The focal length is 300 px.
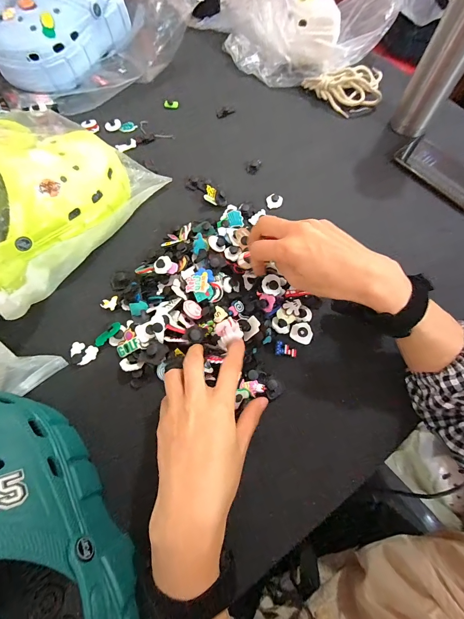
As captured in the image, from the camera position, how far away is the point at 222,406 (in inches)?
9.99

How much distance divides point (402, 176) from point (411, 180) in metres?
0.01

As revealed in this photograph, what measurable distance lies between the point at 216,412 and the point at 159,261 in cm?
20.5

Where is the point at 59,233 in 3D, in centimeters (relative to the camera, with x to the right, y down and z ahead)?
(-20.0, -8.8, 34.2)

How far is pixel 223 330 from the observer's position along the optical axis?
1.044 feet

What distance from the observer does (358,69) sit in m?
0.54

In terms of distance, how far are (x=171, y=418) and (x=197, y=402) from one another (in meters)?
0.03

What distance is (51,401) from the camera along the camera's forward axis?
33.2cm

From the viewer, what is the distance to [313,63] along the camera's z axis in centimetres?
52.7

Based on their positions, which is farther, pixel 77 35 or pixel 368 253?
pixel 77 35

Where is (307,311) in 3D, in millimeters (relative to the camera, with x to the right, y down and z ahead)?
(93, 3, 366)

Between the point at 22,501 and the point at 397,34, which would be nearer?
the point at 22,501

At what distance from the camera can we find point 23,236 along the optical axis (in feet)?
1.02

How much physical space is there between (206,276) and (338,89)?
0.43 m

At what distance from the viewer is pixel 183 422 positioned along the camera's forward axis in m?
0.24

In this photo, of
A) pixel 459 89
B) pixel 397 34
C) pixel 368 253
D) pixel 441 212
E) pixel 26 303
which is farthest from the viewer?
pixel 459 89

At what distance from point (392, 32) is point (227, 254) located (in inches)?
47.88

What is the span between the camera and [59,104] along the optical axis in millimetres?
505

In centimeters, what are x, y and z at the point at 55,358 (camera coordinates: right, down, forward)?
(-20.0, 5.5, 33.5)

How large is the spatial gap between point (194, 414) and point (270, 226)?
19.4 cm

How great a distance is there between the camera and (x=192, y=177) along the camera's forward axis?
1.475 ft

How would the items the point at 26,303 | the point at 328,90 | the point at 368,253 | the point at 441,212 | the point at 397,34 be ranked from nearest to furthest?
the point at 368,253 → the point at 26,303 → the point at 441,212 → the point at 328,90 → the point at 397,34

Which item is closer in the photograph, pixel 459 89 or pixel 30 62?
pixel 30 62
